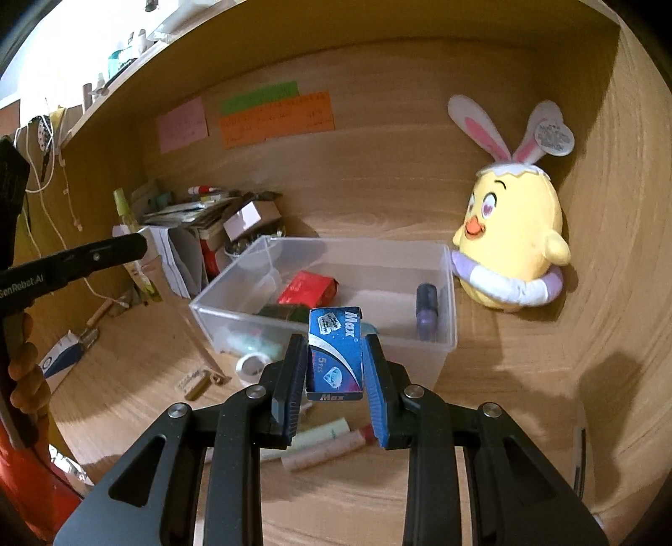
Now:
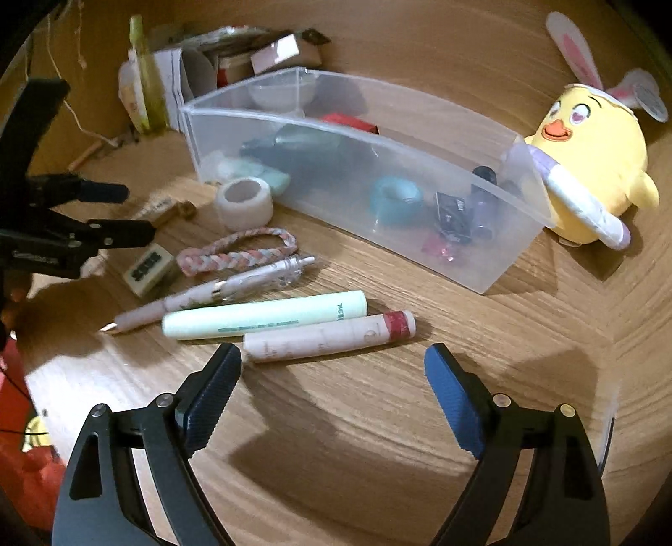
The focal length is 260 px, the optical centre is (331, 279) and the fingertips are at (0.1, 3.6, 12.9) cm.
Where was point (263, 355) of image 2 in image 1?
[294, 467]
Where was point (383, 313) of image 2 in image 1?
[359, 427]
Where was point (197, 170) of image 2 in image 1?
[211, 342]
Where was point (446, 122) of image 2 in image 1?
[387, 257]
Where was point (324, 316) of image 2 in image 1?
[324, 439]
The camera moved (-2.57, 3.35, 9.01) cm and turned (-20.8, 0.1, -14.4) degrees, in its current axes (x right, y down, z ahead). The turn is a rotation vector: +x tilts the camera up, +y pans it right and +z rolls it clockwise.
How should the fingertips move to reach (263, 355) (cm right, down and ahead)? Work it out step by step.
Same point in image 1: (294, 467)
Lens distortion: too large to triangulate
Estimated depth ≈ 11.4 cm
Right of the camera ≈ -3.2 cm
Down from the camera ≈ 3.5 cm
From the fingertips = (right, down, depth) - fingertips = (-3.2, 3.5, 11.4) - (0.1, 3.6, 12.9) = (-3.3, -0.1, -1.5) cm
Is that point where the fingertips would close? maybe
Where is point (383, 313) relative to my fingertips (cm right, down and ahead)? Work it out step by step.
Same point in image 1: (359, 427)
Lens distortion: significant, but it mostly cancels in the depth
Corrected for the turn = (359, 427) rotated by (20.8, -0.1, 14.4) degrees = (333, 322)
Disparity in x = 333 - 383 = -50 px
Pixels from centre = 333 - 331 = 2 px
Depth = (focal length · move right - pixels from centre · move ahead) / disparity = (260 · (-2.57) - 2 · 9.01) / (-50) = (-668.2 - 18.02) / (-50) = -686.22 / (-50) = 13.7 cm
Right of the camera = (x - centre x) · depth / focal length = (383 - 331) · 13.7 / 260 = 2.7 cm
Down from the camera = (y - centre y) · depth / focal length = (313 - 279) · 13.7 / 260 = 1.8 cm
From the fingertips = (right, down, depth) - fingertips = (2.7, 1.8, 13.7) - (0.1, 3.6, 12.9) = (2.6, -1.8, 0.8) cm
Is that point where the fingertips would close? maybe
